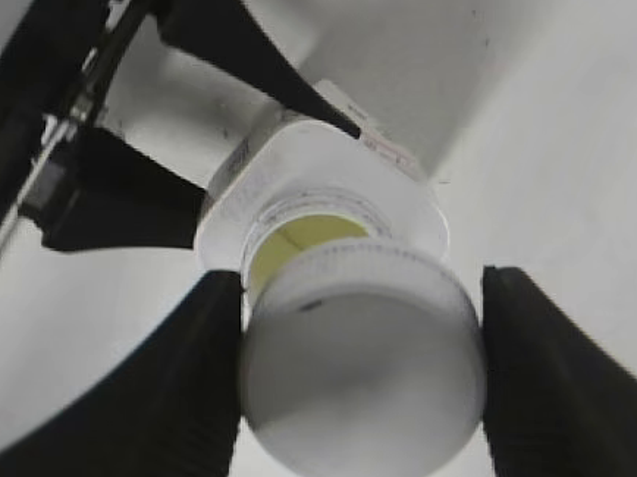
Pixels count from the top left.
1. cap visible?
Yes
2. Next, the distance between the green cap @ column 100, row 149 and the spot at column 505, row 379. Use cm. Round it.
I can't find the green cap in this picture.
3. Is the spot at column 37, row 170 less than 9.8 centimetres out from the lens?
No
